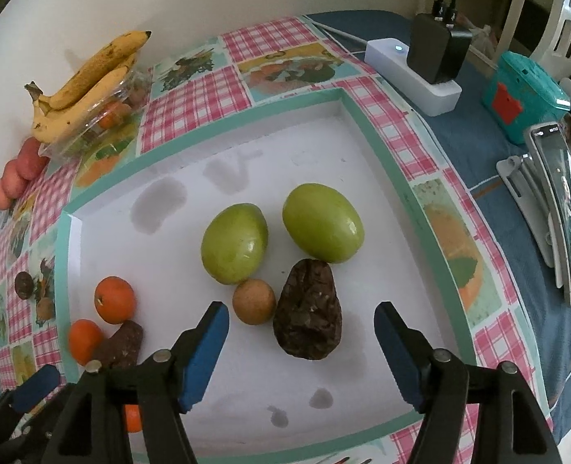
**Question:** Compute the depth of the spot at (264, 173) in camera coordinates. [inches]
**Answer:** Looks like 7.5 inches.

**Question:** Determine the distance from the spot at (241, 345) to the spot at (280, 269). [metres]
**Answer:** It comes to 0.056 metres.

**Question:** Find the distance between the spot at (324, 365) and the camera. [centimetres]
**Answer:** Estimated at 13.7 centimetres.

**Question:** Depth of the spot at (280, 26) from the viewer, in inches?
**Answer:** Approximately 11.7 inches.

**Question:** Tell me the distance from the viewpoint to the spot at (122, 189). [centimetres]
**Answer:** I'd estimate 20.1 centimetres.

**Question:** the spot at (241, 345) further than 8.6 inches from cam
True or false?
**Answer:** false

